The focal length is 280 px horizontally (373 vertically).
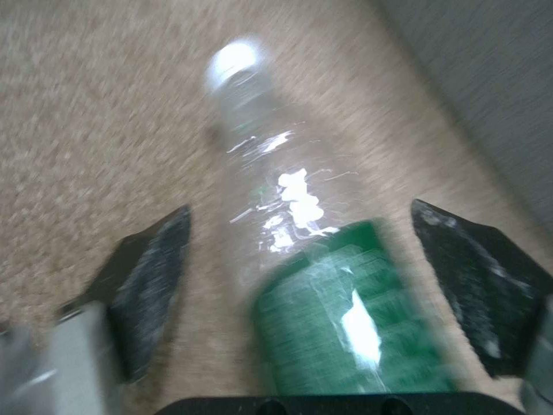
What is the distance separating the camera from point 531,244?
237 mm

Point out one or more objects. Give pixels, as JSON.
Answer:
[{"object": "green-labelled bottle", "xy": [323, 276]}]

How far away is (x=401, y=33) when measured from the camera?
0.931 ft
